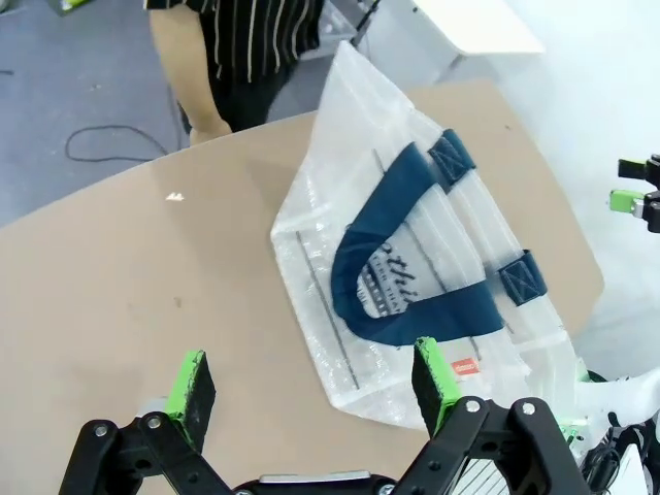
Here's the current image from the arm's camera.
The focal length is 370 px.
- Say the depth of the surface at column 516, row 80.
- 121.6 cm
- Between the surface at column 443, row 410 and the surface at column 302, row 88, which is nearer the lens?
- the surface at column 443, row 410
- Given the surface at column 65, row 146 and the surface at column 347, row 58, return the one closer to the camera.
- the surface at column 347, row 58
- Please compute the straight-line distance between the surface at column 118, row 284 and the surface at column 516, row 80.
- 146.9 cm
- Compute the depth of the surface at column 347, row 239 in camera coordinates.
- 36.2 cm
- What's the camera's distance to the surface at column 118, row 284?
- 39.4 cm
- Any idea how far the surface at column 347, row 239 is from the surface at column 347, row 58?
- 17.3 cm
